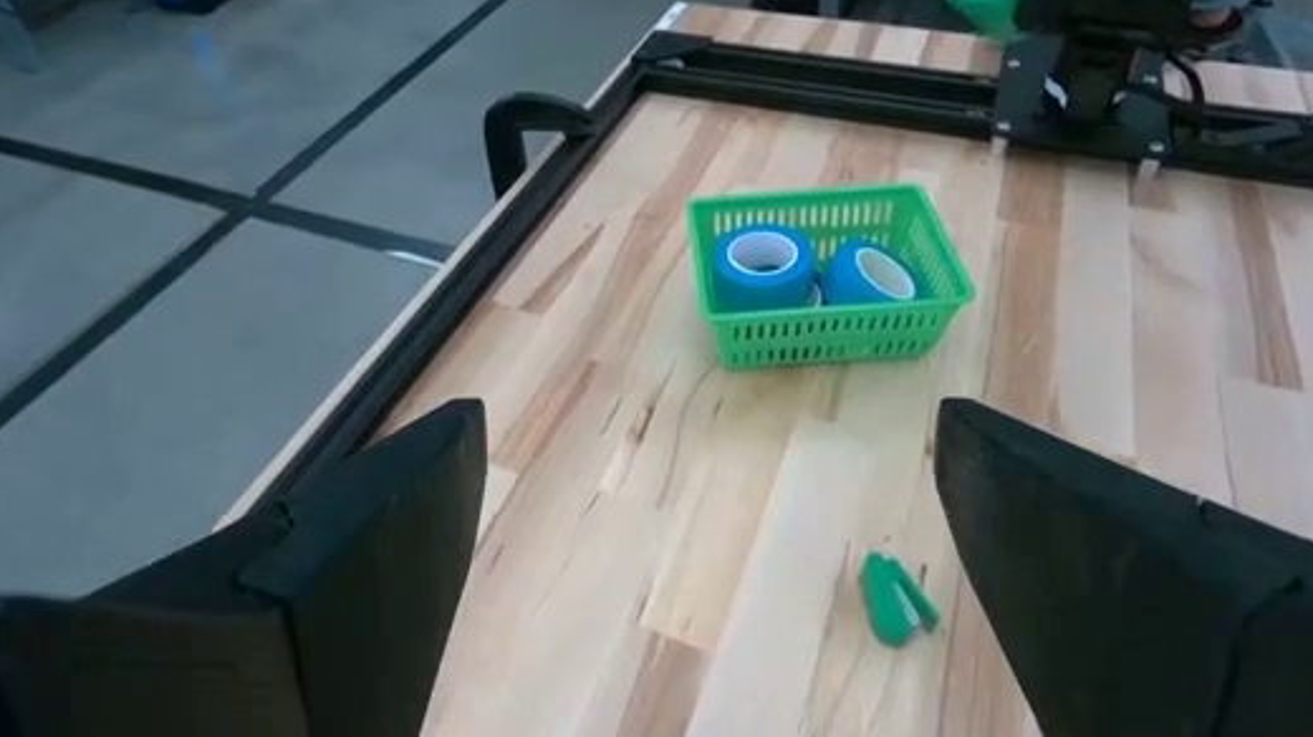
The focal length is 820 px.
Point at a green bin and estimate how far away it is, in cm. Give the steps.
Pixel: (826, 341)
Opposite edges: (697, 284), (964, 266)
Apparent span = √((964 - 697)² + (284 - 266)²) = 268 px
Real span ≈ 15.4 cm
Distance = focal length × real span / apparent span = 820 × 15.4 / 268 = 47.1 cm
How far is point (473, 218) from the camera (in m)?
2.063
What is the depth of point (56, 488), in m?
1.519
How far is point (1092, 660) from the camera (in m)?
0.076
